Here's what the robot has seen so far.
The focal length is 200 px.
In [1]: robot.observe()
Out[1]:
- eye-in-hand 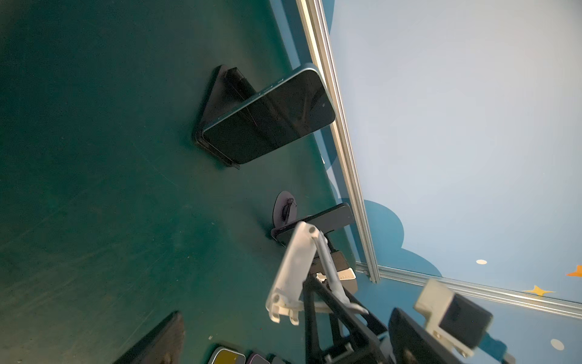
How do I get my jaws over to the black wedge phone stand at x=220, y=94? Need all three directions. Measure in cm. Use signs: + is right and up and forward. (-8.4, 8.4, 23.8)
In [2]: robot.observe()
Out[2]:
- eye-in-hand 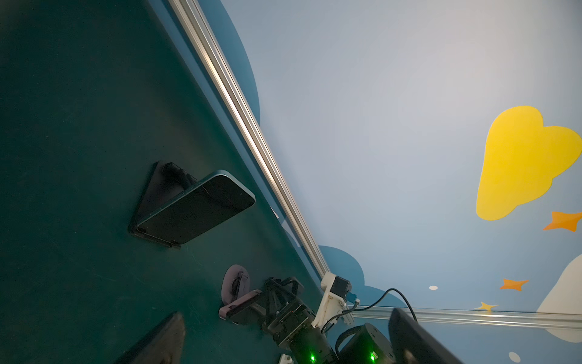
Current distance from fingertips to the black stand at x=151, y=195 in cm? 28.2
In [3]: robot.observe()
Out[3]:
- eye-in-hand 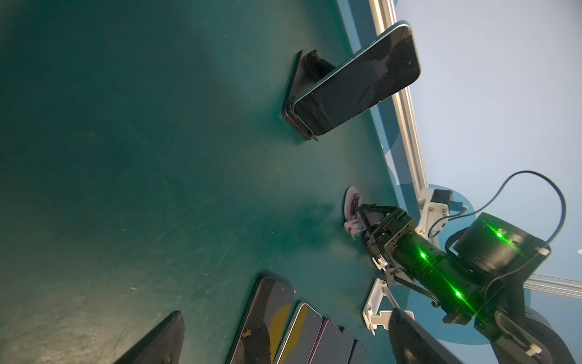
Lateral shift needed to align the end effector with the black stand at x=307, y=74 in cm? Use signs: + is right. 3.7
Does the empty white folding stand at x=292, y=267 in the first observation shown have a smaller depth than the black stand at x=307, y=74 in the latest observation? yep
